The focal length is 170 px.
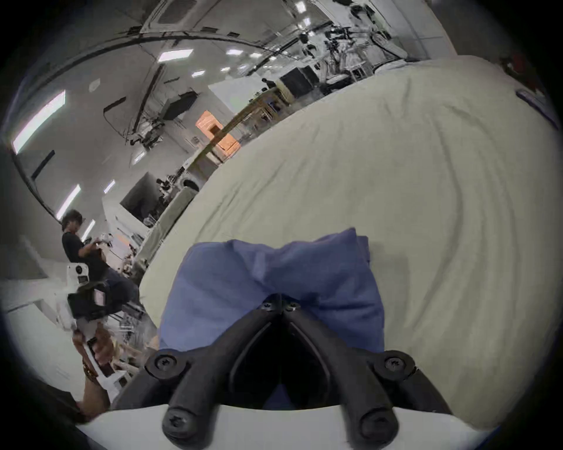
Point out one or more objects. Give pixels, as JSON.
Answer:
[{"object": "shirt", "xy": [242, 274]}]

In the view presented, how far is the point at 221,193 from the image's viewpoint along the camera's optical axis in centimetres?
54.9

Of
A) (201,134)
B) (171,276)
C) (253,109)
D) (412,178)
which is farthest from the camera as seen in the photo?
(201,134)

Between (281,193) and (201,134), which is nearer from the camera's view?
(281,193)

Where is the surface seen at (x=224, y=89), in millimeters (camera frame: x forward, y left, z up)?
(5354, 2493, 5901)

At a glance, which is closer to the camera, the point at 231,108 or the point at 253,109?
the point at 253,109

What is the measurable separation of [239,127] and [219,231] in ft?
24.139

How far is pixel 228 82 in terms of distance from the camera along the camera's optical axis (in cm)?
554.1

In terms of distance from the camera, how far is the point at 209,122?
6.135 m

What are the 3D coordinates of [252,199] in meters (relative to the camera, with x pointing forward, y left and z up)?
(0.324, 0.058, 0.051)

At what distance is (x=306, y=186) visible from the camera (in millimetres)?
230

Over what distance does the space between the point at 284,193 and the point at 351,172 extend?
10.6cm

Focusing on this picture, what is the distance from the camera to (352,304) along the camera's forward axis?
7.6 centimetres

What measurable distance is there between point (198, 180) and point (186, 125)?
20.642 feet

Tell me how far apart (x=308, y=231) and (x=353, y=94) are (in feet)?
1.876

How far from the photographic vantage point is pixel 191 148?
6.694 meters

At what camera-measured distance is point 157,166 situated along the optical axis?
5.717 meters

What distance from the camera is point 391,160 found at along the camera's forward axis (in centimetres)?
15.4
